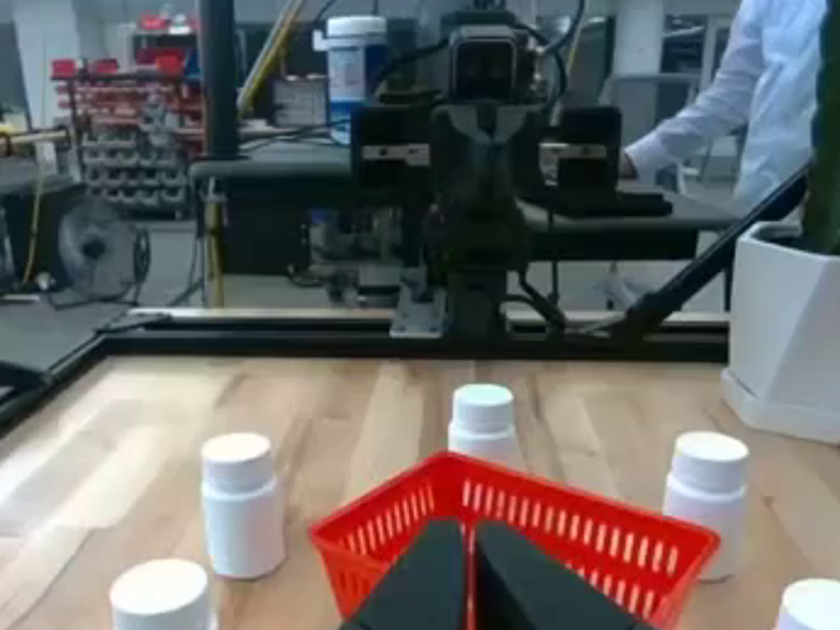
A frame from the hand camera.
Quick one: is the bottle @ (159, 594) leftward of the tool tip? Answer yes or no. yes
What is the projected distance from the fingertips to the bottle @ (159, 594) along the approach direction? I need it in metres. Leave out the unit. 0.135
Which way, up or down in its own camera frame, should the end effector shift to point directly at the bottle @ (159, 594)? down
